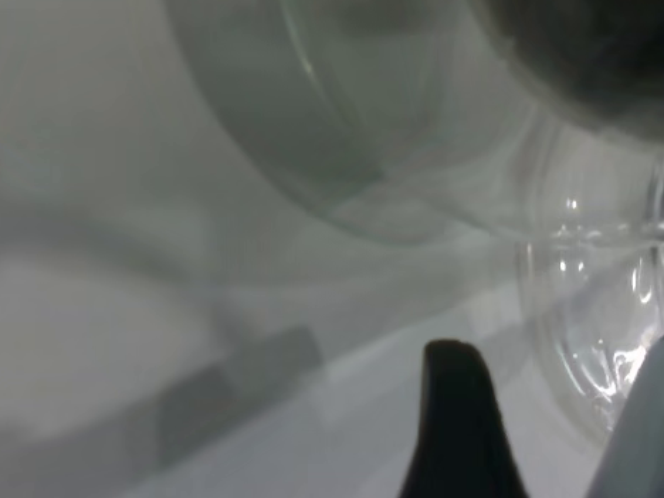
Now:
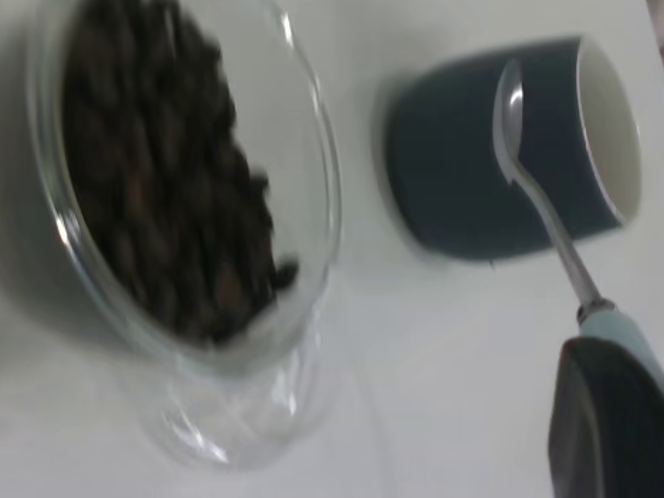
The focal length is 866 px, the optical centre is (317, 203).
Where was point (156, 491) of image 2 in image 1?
[540, 399]
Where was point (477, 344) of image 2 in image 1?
out of view
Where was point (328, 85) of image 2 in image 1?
out of view
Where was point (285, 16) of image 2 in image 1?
out of view
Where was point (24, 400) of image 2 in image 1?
[407, 236]
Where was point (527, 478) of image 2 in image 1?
out of view
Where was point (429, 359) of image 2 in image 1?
out of view
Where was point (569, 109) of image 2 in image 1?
out of view
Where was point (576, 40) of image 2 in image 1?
out of view
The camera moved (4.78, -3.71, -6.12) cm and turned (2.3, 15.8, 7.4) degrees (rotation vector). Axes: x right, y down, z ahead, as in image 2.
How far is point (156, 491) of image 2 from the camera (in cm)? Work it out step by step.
In image 1: (540, 399)
Lens distortion: small
Without the rotation = (540, 399) rotated by (-2.3, -15.8, -7.4) degrees = (323, 414)
Shift in x = 323 - 156 = 167 px
Pixels from centre = 323 - 317 = 6 px
Depth = (focal length · move right - pixels from centre · move ahead) / shift = (866 · 4.78 - 6 · (-6.12)) / 167 = (4139.48 - (-36.72)) / 167 = 4176.2 / 167 = 25.0 cm
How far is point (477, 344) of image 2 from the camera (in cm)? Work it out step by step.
In image 1: out of view, so can't triangulate
Estimated depth ≈ 43.3 cm
